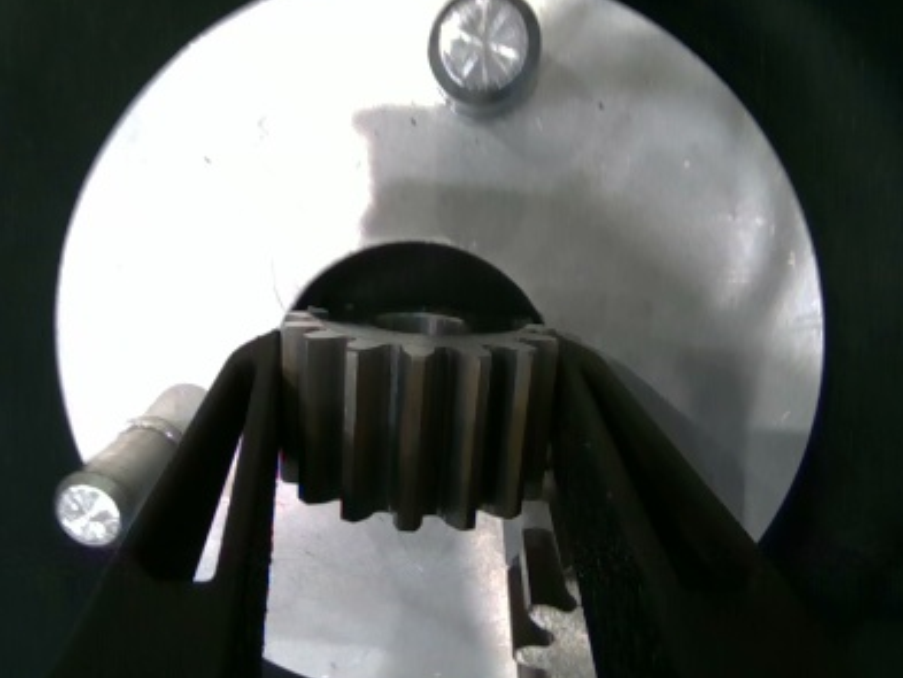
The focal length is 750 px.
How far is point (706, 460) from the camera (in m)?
0.126
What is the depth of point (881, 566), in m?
0.135
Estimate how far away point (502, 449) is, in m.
0.109
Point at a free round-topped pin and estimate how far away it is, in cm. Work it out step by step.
Pixel: (483, 42)
Endpoints: (435, 24), (533, 73)
Size in pixels = √((533 − 435)² + (73 − 24)²) = 110 px
True size ≈ 1.4 cm
Distance = focal length × true size ÷ size in pixels = 750 × 1.4 ÷ 110 = 9.5 cm
